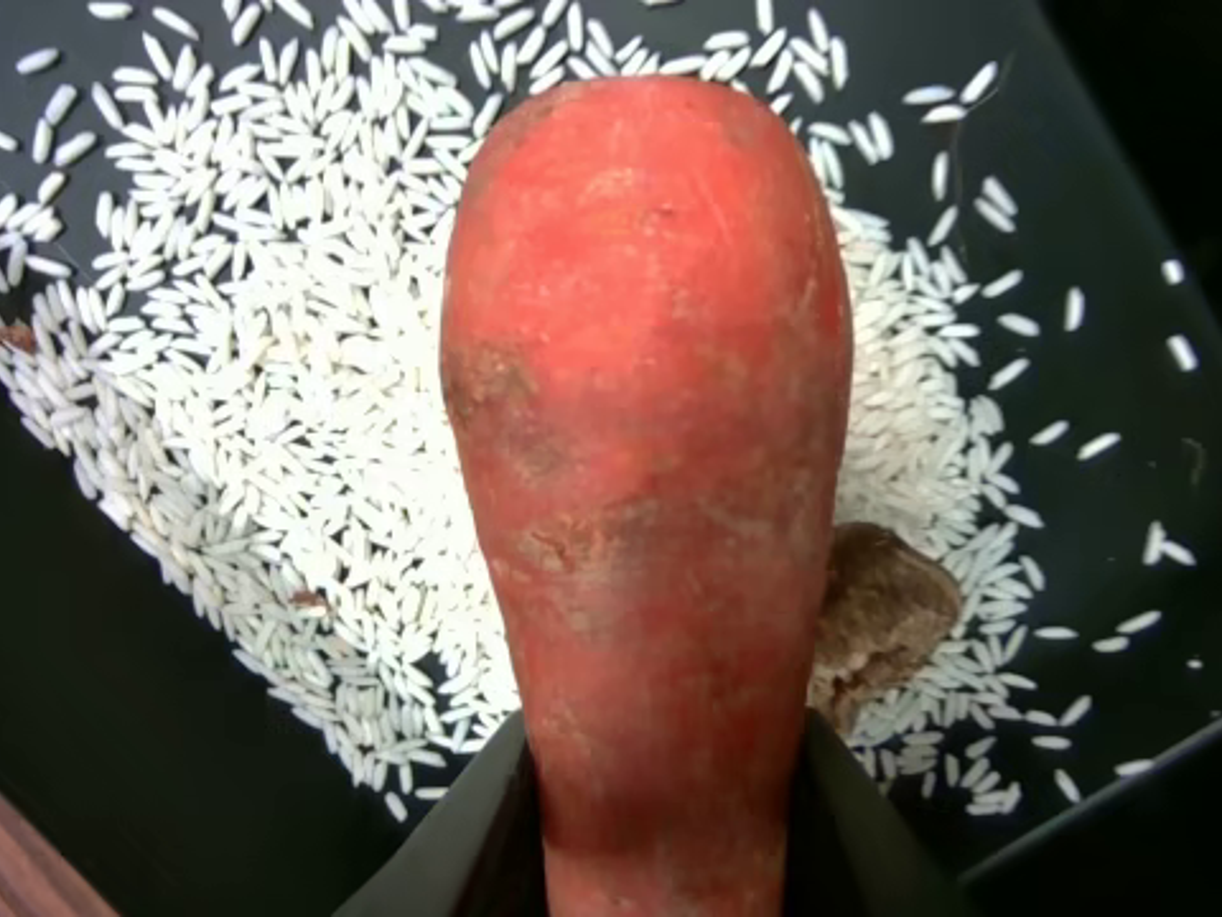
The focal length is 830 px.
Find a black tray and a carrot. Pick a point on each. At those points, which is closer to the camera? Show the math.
Black tray: at (87, 691), depth ≈ 12.1 cm
Carrot: at (647, 355), depth ≈ 6.8 cm
Depths: 6.8 < 12.1
Answer: carrot
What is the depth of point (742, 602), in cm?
7.5
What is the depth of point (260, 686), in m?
0.144
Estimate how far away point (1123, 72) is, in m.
0.119
